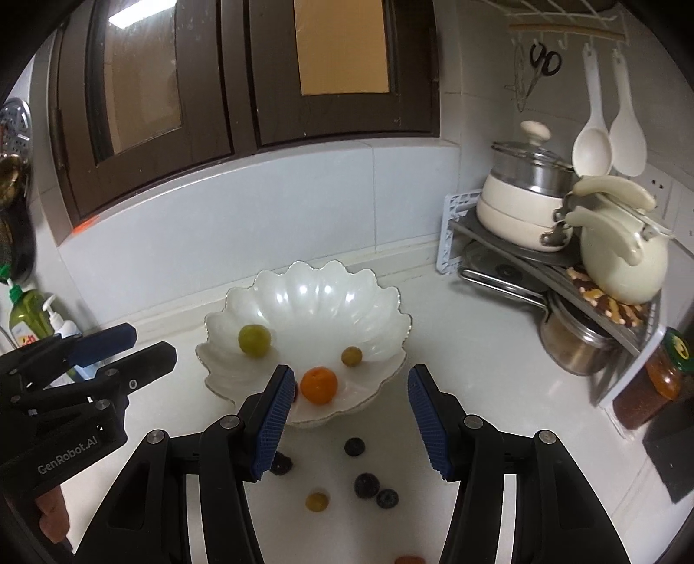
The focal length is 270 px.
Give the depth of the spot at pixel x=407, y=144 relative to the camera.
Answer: 408 mm
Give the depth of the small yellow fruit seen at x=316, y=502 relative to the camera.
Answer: 208 mm
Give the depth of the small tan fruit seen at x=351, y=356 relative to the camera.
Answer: 343 mm
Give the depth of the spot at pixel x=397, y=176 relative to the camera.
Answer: 427 mm
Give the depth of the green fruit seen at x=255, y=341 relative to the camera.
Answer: 352 mm
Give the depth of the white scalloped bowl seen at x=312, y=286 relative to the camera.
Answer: 444 mm
